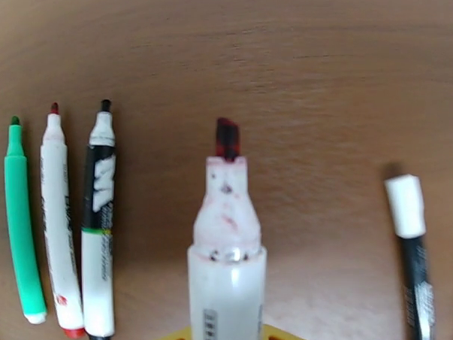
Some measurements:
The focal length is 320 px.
Suppose the robot wants the green pen at (23, 229) to leave its view as fast as possible. Should it rotate the camera right or left?
=> Right
If you had to point to where the black-and-white pen at (99, 233) is, would you point left or right of centre?
=> Left
If a robot asked for the item further left, in the camera's view, chose wrongly, which did it take, the green pen at (23, 229) or the black-and-white pen at (99, 233)?
=> The black-and-white pen
